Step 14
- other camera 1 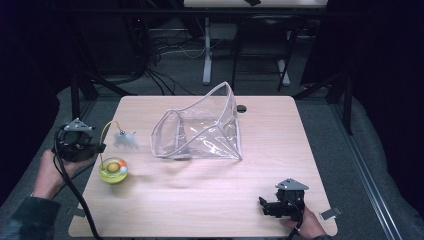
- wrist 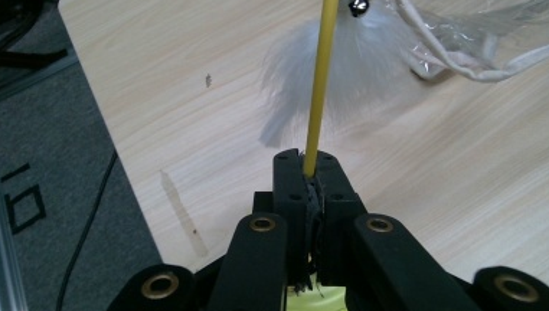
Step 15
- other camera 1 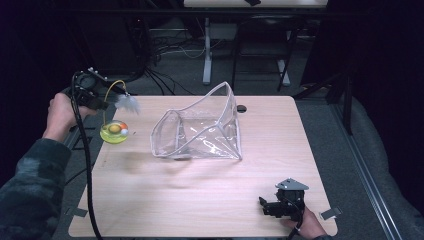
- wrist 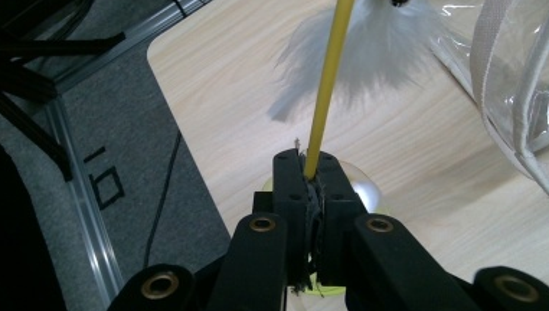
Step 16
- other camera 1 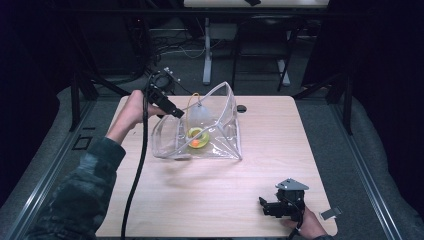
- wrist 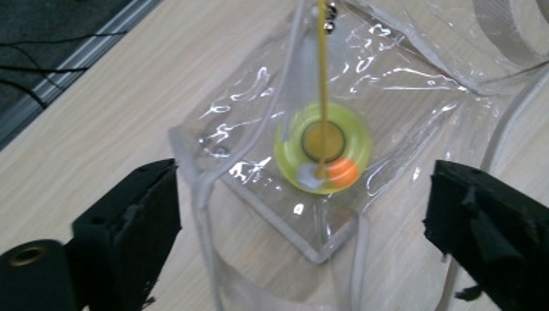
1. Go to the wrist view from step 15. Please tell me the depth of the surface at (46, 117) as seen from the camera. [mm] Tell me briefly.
I'd say 1213 mm.
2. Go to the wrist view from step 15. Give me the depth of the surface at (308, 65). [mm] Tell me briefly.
I'd say 355 mm.
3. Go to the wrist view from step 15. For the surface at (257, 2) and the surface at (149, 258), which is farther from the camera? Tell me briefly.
I think the surface at (149, 258).
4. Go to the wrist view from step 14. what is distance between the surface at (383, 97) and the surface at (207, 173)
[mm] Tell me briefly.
Around 182 mm, point to point.
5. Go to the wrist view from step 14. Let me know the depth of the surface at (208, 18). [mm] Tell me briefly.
Somewhere near 354 mm.
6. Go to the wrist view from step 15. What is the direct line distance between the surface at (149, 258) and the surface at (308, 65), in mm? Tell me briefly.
I'd say 925 mm.
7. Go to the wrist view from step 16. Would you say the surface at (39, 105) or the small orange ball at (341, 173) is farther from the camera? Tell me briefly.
The surface at (39, 105), I'd say.
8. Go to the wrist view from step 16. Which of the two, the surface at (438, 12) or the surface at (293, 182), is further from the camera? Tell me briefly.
The surface at (438, 12) is further away.
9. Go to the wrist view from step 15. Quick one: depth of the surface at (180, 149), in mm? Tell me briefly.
That's 1077 mm.
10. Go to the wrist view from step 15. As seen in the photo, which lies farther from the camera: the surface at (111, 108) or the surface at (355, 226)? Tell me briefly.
The surface at (111, 108), I'd say.
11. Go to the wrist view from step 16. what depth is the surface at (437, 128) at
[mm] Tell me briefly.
Roughly 323 mm from the viewpoint.
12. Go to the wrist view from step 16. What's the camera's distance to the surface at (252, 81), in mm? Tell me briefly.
The surface at (252, 81) sits about 350 mm away.
